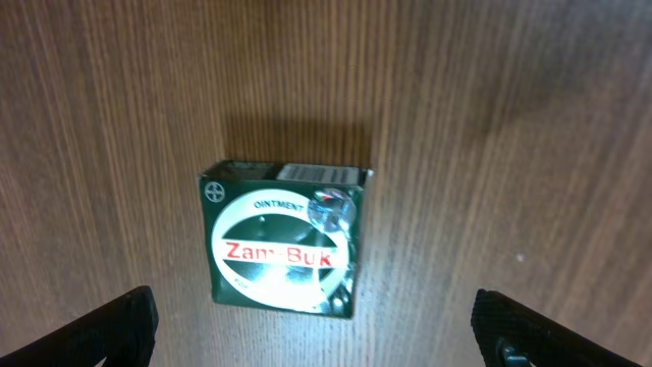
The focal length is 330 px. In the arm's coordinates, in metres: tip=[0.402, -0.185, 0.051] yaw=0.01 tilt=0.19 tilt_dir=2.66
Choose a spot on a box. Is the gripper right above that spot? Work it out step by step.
Box: at (283, 208)
Where the gripper would land: (338, 241)
Gap right in the picture ≈ -0.021 m
Gap up in the picture ≈ 0.013 m
Picture right, in the arm's axes = (cos(yaw), sin(yaw)) = (cos(0.01), sin(0.01)) = (1.000, 0.010)
Picture up, in the arm's axes = (-sin(yaw), cos(yaw)) = (-0.010, 1.000)
Move = gap right * picture right + gap up * picture up = -0.021 * (1.000, 0.010) + 0.013 * (-0.010, 1.000) = (-0.021, 0.013) m
Target = tip + move = (0.402, -0.185) + (-0.021, 0.013) = (0.381, -0.172) m
Length of the move = sqrt((-0.021)^2 + 0.013^2) = 0.025 m
Lined up (within 0.02 m)? 0.025 >= 0.02, so no
